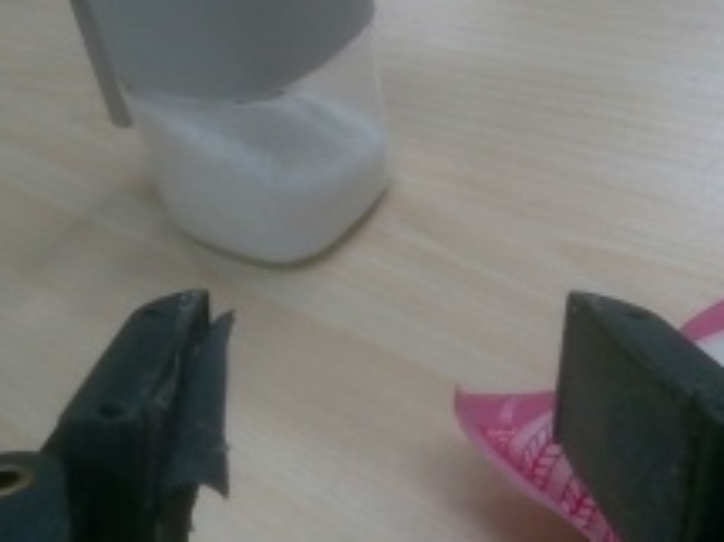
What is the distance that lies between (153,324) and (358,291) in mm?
159

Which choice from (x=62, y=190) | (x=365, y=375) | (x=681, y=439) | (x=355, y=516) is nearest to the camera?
(x=681, y=439)

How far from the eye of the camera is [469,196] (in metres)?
0.27

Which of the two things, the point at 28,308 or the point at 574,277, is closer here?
the point at 574,277

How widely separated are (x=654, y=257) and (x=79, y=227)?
0.21 meters

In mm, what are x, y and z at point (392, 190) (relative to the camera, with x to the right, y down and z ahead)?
(11, -30, 280)

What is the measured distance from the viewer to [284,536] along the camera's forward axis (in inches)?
7.19

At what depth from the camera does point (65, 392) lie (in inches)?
8.94

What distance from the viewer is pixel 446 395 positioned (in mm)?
208

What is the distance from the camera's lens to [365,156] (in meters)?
0.26

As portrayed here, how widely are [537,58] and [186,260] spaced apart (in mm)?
184

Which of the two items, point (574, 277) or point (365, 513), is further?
point (574, 277)

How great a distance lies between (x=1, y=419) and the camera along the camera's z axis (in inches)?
8.74

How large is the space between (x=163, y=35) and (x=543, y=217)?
139 mm

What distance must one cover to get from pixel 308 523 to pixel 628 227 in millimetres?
145

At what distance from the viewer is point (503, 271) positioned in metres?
0.24

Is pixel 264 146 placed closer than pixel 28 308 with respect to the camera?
Yes

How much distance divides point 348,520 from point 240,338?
0.07 m

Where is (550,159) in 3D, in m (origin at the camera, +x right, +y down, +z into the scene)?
(0.070, -0.042, 0.281)

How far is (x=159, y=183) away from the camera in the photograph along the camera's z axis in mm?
257

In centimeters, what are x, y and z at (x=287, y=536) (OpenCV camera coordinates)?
(-1.9, 6.7, 18.2)

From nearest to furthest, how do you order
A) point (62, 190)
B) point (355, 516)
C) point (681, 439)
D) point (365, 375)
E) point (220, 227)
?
1. point (681, 439)
2. point (355, 516)
3. point (365, 375)
4. point (220, 227)
5. point (62, 190)

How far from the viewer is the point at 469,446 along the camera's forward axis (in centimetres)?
19.6
